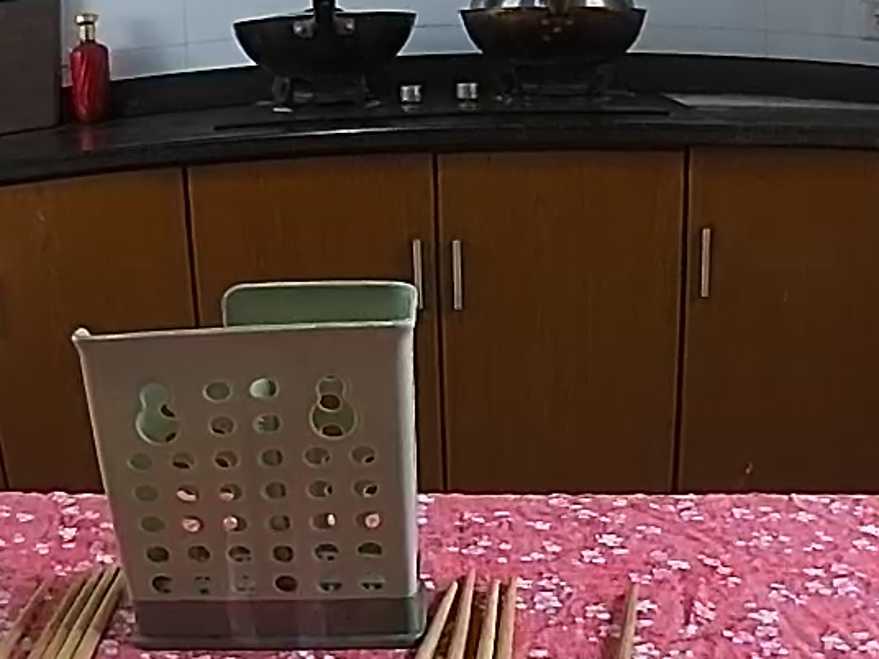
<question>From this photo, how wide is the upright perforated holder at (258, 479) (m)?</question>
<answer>I'd estimate 0.129 m.</answer>
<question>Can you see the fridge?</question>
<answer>No.</answer>
